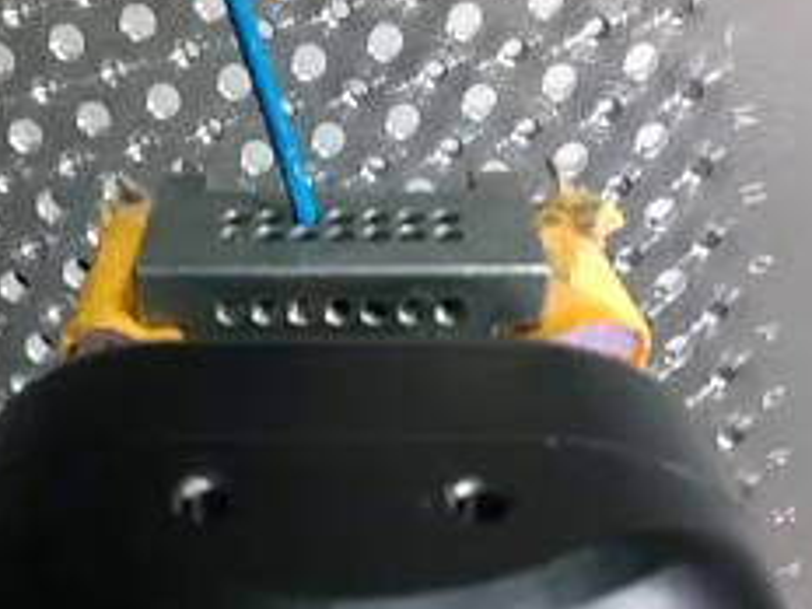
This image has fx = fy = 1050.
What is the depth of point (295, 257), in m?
0.120
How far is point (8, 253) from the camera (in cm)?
30.5
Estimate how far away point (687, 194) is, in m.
0.276
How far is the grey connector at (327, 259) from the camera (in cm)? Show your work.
Actual size ≈ 4.6 cm
Edge pixels: (137, 262), (543, 256)
Size in the image = √((543 − 137)² + (262 − 256)²) = 406 px
Depth = focal length × actual size / size in the image = 1050 × 4.6 / 406 = 11.9 cm
